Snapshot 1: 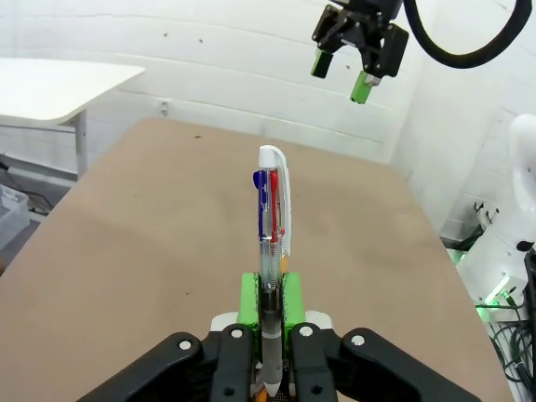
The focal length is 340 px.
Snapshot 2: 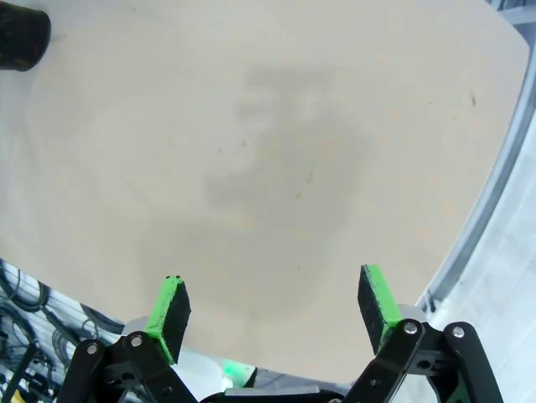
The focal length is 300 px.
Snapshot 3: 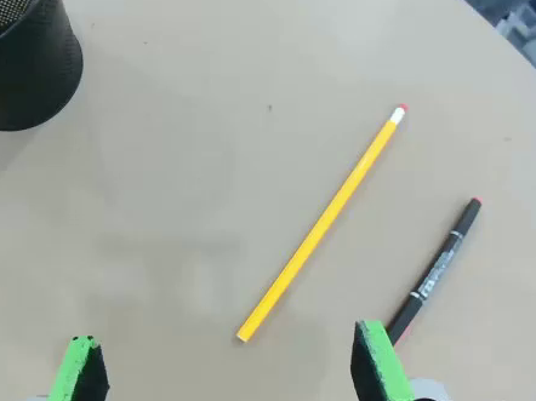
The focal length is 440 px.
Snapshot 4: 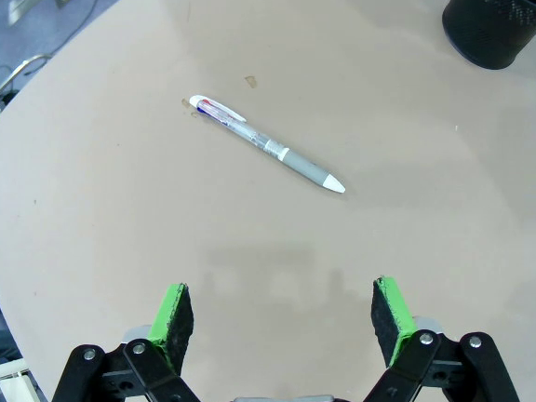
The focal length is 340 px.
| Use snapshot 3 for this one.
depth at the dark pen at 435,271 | 27 cm |
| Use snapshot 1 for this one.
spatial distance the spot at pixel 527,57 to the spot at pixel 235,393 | 210 cm |
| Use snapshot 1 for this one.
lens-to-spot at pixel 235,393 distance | 8 cm |
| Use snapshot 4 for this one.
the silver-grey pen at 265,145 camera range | 25 cm |
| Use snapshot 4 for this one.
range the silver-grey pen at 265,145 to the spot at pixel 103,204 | 15 cm |
